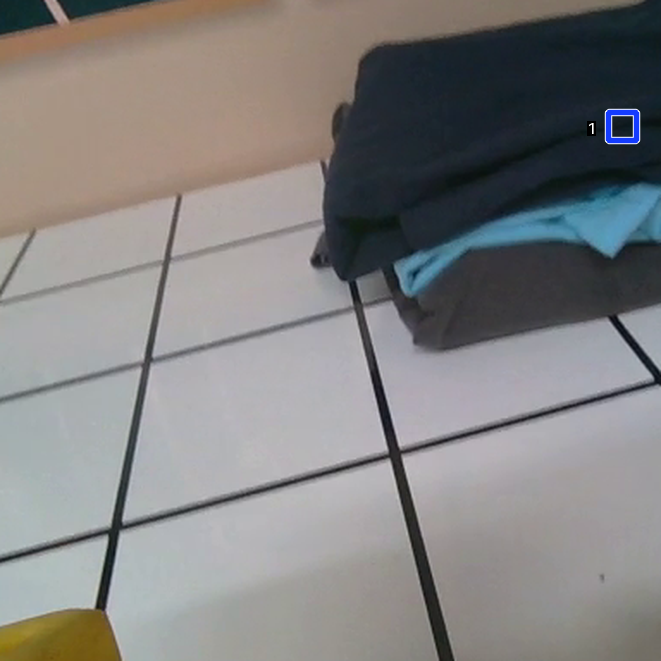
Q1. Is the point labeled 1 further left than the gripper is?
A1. No

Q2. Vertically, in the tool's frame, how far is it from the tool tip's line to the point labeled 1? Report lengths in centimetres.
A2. Up: 4.8 cm

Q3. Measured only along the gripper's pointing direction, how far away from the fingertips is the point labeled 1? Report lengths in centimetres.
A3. About 20.0 cm

